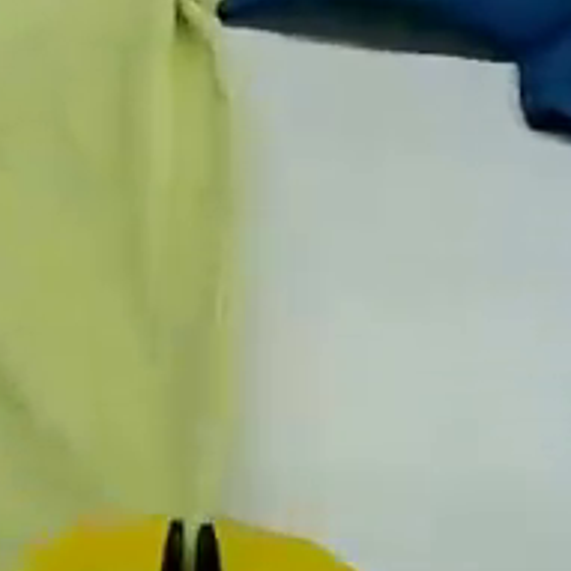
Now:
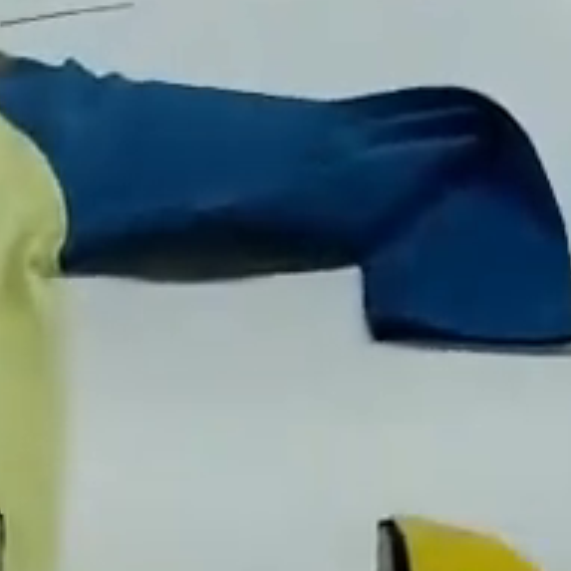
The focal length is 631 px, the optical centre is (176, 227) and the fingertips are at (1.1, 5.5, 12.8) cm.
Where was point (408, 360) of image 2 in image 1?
[559, 150]
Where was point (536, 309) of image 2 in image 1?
out of view
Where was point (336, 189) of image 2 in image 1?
out of view
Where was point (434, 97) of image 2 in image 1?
out of view
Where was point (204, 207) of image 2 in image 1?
out of view
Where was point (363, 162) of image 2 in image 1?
out of view
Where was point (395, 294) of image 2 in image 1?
[550, 92]
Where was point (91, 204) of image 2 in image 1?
out of view
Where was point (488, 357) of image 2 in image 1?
out of view
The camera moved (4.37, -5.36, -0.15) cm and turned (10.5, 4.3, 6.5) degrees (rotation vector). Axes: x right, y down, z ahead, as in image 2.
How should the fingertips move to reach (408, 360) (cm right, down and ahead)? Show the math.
Match in image 1: (559, 150)
Lens distortion: too large to triangulate
Estimated depth: about 21.1 cm
Right of the camera: about 8.2 cm
Down from the camera: about 4.7 cm
From the fingertips = (right, down, depth) - fingertips = (8.2, 4.7, 21.1) - (1.1, 5.5, 12.8) = (7.1, -0.8, 8.3) cm
Would the fingertips close on that exact spot? no
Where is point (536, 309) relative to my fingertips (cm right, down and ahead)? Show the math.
Match in image 1: out of view, so can't triangulate
Estimated depth: about 20.8 cm
Right of the camera: about 13.5 cm
Down from the camera: about 3.1 cm
From the fingertips = (right, down, depth) - fingertips = (13.5, 3.1, 20.8) - (1.1, 5.5, 12.8) = (12.4, -2.4, 8.0) cm
Would the fingertips close on that exact spot? no
